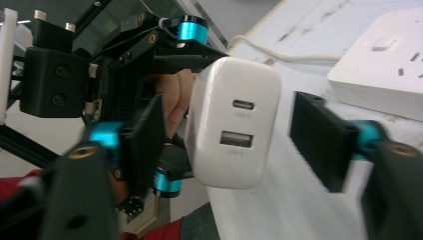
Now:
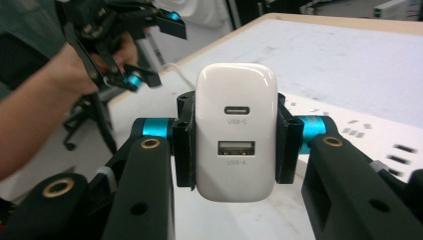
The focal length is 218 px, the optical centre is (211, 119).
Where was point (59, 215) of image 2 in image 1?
on the gripper
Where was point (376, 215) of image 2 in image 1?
on the gripper
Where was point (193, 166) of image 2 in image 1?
on the gripper
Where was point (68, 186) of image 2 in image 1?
on the gripper
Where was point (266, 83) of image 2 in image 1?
moved
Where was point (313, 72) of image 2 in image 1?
out of view
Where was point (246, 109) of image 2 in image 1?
moved
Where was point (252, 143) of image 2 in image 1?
moved
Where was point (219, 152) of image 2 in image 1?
moved
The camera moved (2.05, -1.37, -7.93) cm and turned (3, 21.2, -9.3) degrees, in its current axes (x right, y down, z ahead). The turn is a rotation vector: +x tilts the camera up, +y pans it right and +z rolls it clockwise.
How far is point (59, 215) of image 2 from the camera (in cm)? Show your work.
Same point in image 1: it moves with the camera, so can't triangulate
Estimated depth ≈ 4.9 cm
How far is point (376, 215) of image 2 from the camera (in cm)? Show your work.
Same point in image 1: it moves with the camera, so can't triangulate
Estimated depth ≈ 4.8 cm
